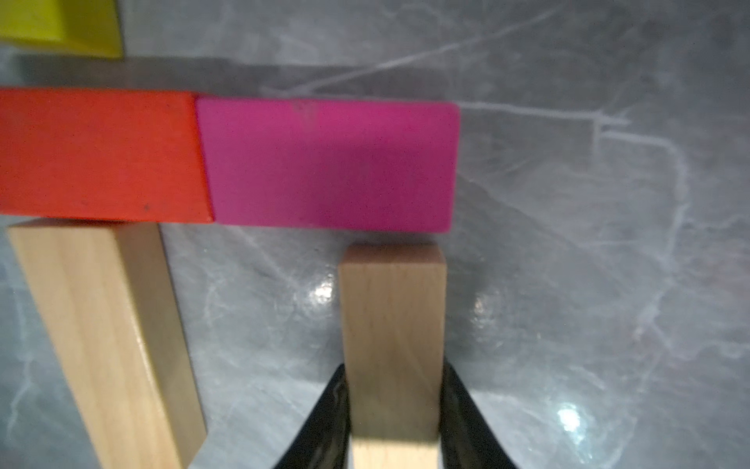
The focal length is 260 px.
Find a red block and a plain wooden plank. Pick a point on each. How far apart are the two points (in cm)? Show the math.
Red block: pixel (100, 152), depth ≈ 6.4 cm
Plain wooden plank: pixel (391, 279), depth ≈ 7.1 cm
Gap across the image ≈ 7.7 cm
Depth gap = 7.1 - 6.4 = 0.7 cm
Distance = √(gap across the image² + depth gap²) = √(7.7² + 0.7²) = 7.7 cm
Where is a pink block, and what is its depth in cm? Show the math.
Pixel: (350, 165)
Opposite edges: (205, 161), (455, 168)
Apparent span = √((455 - 205)² + (168 - 161)²) = 250 px
Actual span ≈ 6.0 cm
Distance from the camera = focal length · actual span / apparent span = 260 · 6.0 / 250 = 6.2 cm
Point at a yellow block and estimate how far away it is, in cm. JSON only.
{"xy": [74, 26], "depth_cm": 5.9}
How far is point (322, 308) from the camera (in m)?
0.090
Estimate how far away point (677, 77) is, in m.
0.067
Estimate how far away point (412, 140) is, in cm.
6.1
